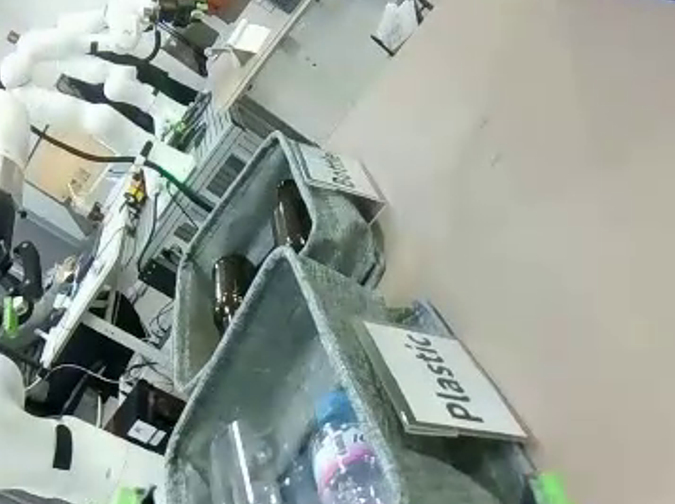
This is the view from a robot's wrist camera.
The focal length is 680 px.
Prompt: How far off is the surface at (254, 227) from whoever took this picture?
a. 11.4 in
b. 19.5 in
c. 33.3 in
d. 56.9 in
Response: c

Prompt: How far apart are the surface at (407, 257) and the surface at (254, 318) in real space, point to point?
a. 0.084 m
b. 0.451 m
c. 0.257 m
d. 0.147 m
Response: d

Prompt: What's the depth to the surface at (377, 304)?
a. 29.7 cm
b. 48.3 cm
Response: b

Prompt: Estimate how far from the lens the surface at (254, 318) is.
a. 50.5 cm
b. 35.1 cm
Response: a

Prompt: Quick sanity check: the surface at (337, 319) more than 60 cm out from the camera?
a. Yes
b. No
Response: b

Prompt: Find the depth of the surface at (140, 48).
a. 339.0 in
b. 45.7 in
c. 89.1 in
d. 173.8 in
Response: c

